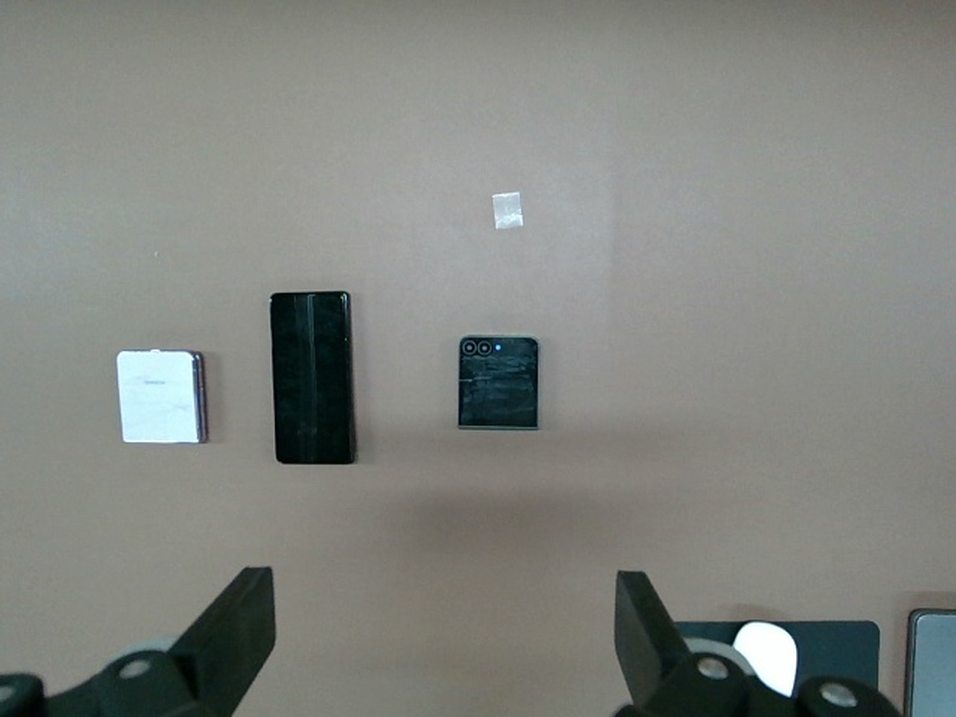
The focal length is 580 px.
<question>Which side edge, left or right, would the lavender phone at (160, 396) leave the frame through if it took the shortest horizontal path out?</question>
<answer>left</answer>
<question>Someone told to hand over the left one of the lavender phone at (160, 396) and the small black phone at (498, 384), as seen in this photo, gives the lavender phone at (160, 396). Was that wrong?</question>
<answer>no</answer>
